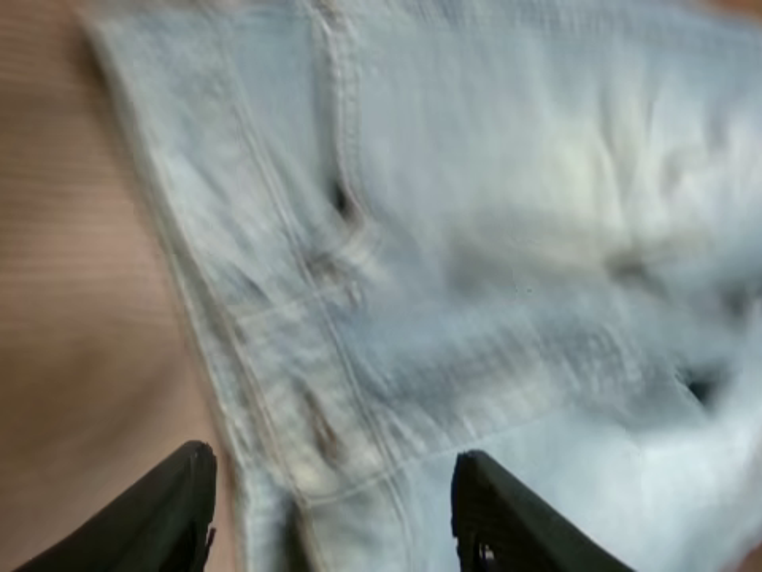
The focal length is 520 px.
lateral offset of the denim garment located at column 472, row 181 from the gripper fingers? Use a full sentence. To line the gripper up with the denim garment, it needs to move 0.072 m right.
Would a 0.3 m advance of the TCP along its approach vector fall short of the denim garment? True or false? False
